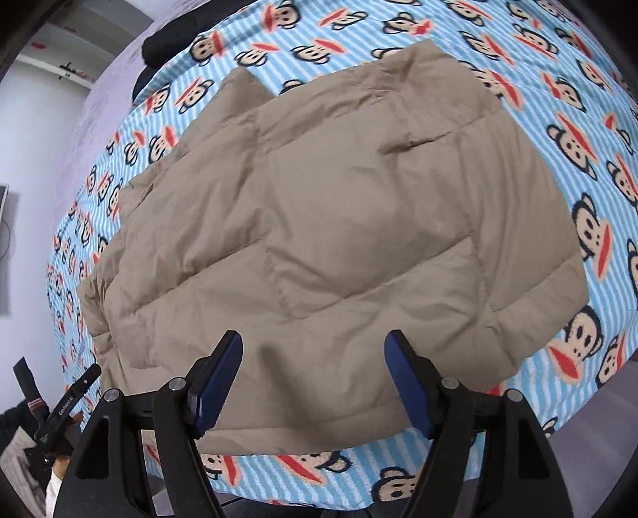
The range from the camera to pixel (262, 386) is 14.7cm.
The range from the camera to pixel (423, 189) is 13.2cm.
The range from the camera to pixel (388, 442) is 16.7cm.
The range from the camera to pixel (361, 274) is 13.6cm.
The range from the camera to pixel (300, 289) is 14.7cm.
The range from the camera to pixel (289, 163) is 16.6cm.
